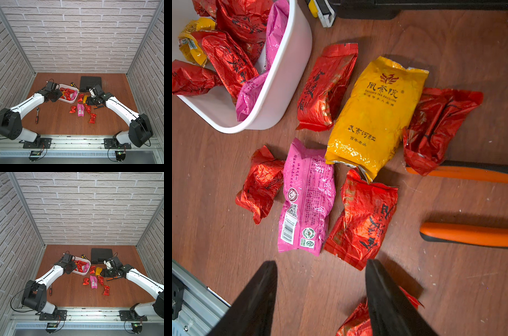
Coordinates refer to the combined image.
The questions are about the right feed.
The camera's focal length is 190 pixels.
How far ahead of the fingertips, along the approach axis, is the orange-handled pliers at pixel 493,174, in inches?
2.8 inches.
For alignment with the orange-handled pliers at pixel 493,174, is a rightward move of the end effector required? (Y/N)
Y
